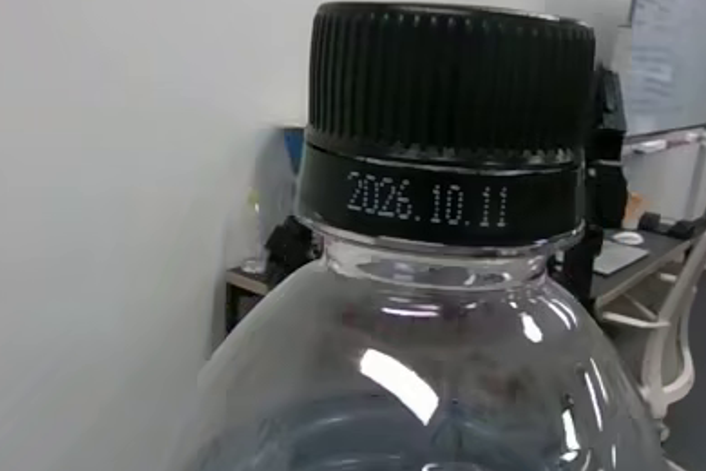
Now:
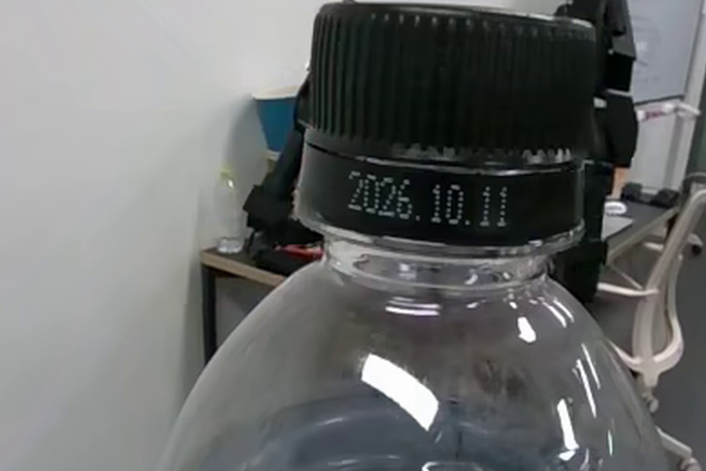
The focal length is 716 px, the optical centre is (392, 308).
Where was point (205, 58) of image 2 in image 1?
[236, 89]
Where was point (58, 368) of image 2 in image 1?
[86, 380]
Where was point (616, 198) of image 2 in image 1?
[632, 228]
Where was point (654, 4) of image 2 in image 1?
[679, 36]
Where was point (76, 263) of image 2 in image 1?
[107, 281]
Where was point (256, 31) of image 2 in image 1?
[285, 63]
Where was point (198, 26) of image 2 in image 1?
[230, 58]
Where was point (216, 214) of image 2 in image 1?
[241, 236]
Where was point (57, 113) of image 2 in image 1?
[95, 140]
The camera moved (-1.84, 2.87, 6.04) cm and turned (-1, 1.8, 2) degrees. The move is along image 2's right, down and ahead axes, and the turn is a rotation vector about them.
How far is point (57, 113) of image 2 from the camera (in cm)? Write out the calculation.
Same point in image 1: (95, 140)
Lens distortion: small
Corrected for the turn = (95, 140) rotated by (1, -1.8, -2) degrees = (61, 135)
Shift in y = 135 − 113 = 22 px
Pixels from centre = 135 − 308 = -173 px
Depth = (focal length × move down − pixels from centre × move ahead) ÷ shift = (716 × 2.87 − (-173) × 6.04) ÷ 22 = (2054.92 − (-1044.92)) ÷ 22 = 3099.84 ÷ 22 = 140.9 cm
